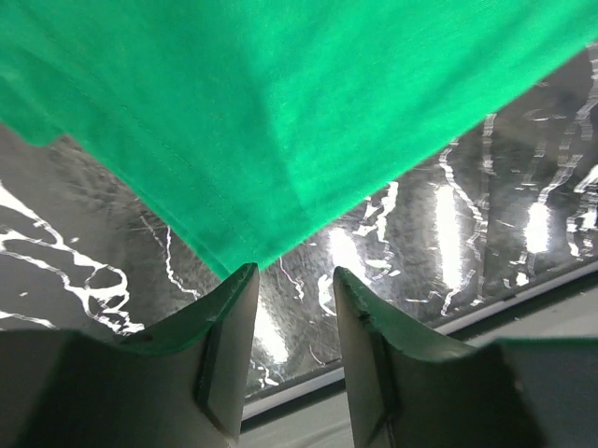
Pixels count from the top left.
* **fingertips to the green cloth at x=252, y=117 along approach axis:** 4 cm
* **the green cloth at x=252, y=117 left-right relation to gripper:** left
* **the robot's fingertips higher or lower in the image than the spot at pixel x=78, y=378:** higher
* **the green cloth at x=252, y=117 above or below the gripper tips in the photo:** above
